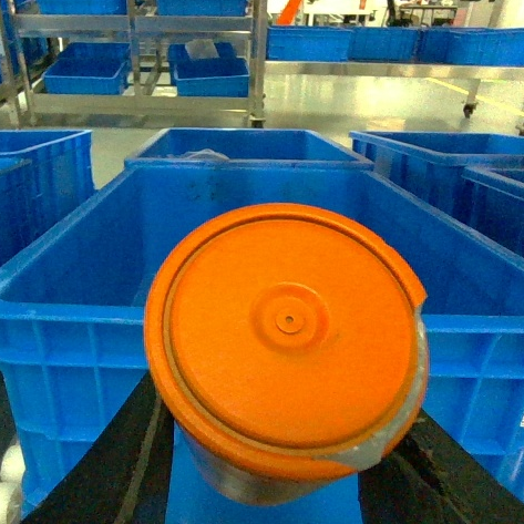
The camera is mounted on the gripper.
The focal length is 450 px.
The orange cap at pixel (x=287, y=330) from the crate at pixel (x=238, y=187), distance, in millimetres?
553 millimetres
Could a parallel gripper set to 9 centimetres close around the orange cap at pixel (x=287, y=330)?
yes
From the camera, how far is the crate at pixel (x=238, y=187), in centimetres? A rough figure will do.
60 centimetres
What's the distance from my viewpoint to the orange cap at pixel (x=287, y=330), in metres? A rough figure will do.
0.06 metres
